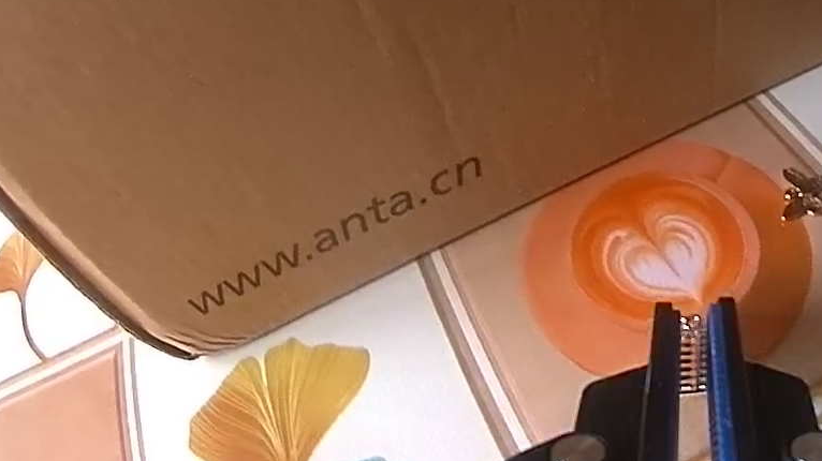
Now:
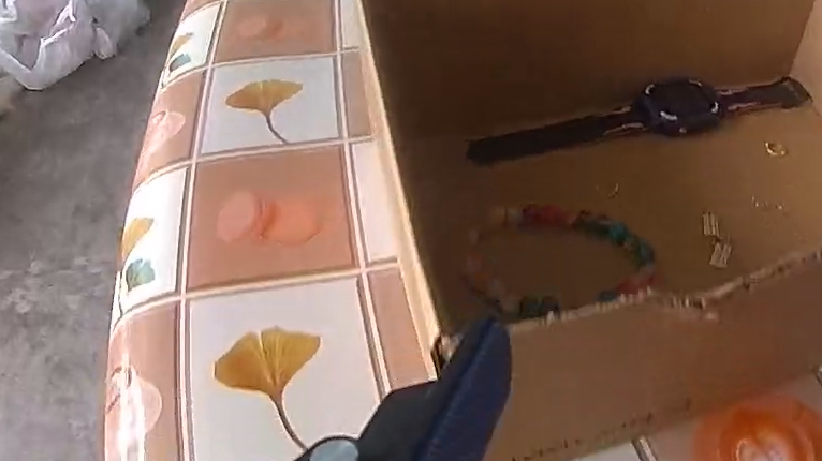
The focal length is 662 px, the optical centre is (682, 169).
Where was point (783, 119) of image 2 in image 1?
out of view
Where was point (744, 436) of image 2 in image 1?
[617, 225]
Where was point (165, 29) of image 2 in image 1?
hidden
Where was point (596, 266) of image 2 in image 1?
hidden
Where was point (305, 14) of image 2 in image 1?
out of view
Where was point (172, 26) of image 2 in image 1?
hidden
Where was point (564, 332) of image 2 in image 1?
out of view
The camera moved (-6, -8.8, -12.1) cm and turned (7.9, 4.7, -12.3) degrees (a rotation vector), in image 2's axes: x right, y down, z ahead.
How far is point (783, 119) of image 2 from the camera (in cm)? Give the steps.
In image 1: out of view, so can't triangulate
Depth ≈ 44.7 cm
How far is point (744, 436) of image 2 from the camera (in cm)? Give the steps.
In image 1: (617, 225)
Lens distortion: too large to triangulate
Depth ≈ 27.3 cm
